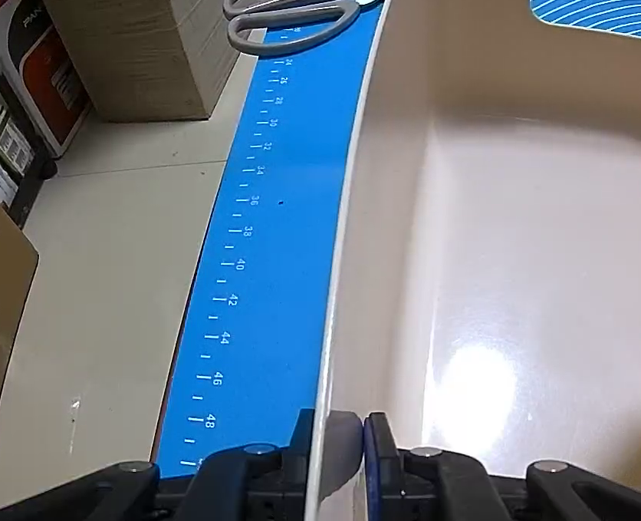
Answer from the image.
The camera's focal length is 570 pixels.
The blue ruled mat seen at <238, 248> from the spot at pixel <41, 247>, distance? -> 758mm
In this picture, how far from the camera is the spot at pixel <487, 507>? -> 77mm
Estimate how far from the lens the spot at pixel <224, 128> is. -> 990mm
